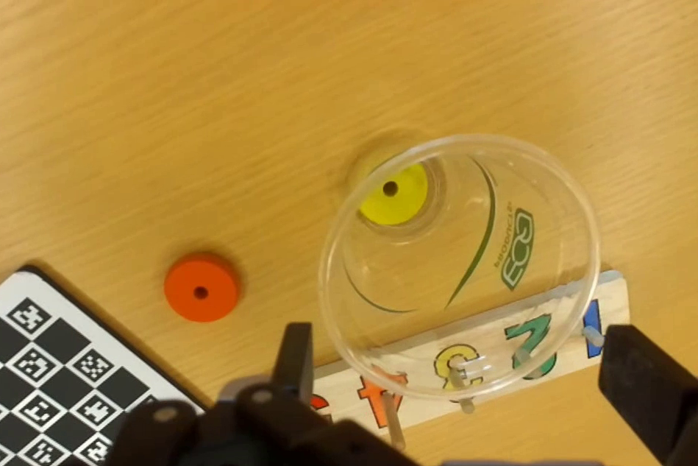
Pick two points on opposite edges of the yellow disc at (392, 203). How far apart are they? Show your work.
True size ≈ 3.4 cm
Edge pixels: (369, 219), (427, 181)
Size in the image = √((427 - 369)² + (219 - 181)²) = 69 px
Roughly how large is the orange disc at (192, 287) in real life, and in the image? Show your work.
True size ≈ 3.7 cm
Edge pixels: (164, 287), (238, 287)
Size in the image = 238 - 164 = 74 px
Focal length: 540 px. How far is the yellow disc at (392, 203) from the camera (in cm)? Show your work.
Distance = focal length · true size / size in the image = 540 · 3.4 / 69 = 26.6 cm
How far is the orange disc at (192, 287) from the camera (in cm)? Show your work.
Distance = focal length · true size / size in the image = 540 · 3.7 / 74 = 27.0 cm
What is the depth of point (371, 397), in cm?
31.5
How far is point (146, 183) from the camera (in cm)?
25.7
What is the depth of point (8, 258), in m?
0.264
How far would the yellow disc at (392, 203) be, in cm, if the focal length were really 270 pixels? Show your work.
Distance = focal length · true size / size in the image = 270 · 3.4 / 69 = 13.3 cm
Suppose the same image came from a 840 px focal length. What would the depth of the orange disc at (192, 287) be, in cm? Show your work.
Distance = focal length · true size / size in the image = 840 · 3.7 / 74 = 42.0 cm
